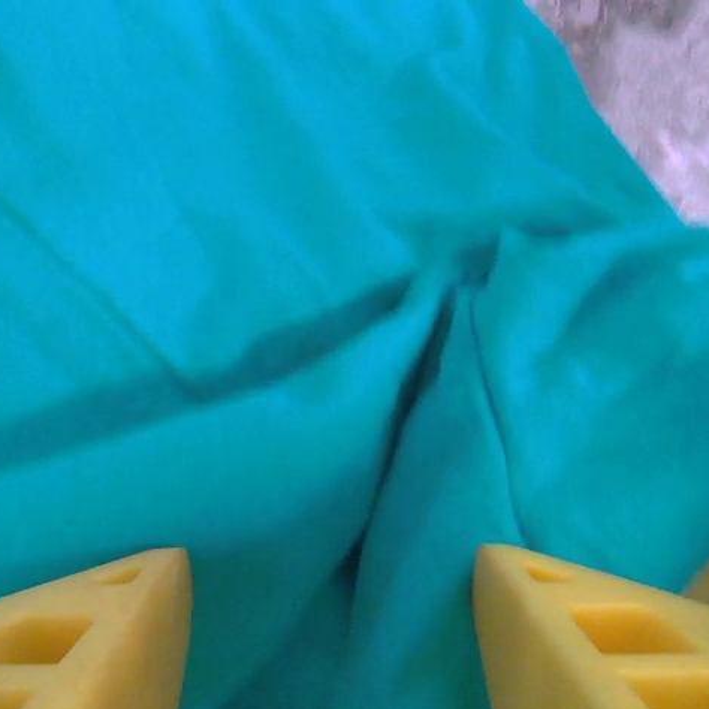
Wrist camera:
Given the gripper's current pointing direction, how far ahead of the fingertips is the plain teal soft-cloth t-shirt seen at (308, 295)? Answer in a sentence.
The forward offset of the plain teal soft-cloth t-shirt seen at (308, 295) from the gripper's fingertips along the tool axis is 5cm.

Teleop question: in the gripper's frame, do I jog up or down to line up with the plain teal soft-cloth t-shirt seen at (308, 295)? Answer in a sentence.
For pointing at the plain teal soft-cloth t-shirt seen at (308, 295), the required vertical shift in the gripper's frame is up.

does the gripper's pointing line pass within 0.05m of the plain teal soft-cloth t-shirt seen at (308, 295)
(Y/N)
Y

